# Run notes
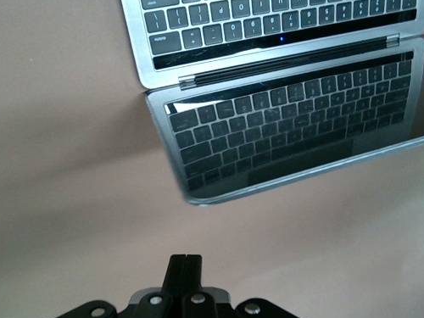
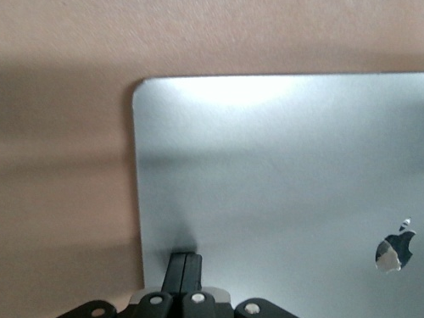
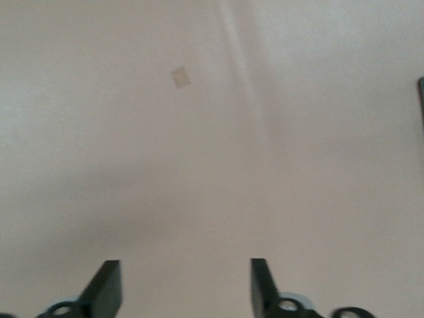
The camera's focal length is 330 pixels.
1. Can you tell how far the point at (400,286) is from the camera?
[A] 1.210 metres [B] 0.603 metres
[B]
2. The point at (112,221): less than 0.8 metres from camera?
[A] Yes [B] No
[A]
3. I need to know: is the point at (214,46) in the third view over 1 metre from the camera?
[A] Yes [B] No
[B]
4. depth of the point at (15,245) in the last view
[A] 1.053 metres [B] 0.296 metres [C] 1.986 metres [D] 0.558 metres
[D]
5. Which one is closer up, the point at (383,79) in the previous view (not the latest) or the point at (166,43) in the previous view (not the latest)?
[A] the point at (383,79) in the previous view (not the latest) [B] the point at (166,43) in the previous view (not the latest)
[B]
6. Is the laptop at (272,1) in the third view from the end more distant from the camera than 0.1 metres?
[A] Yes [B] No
[A]
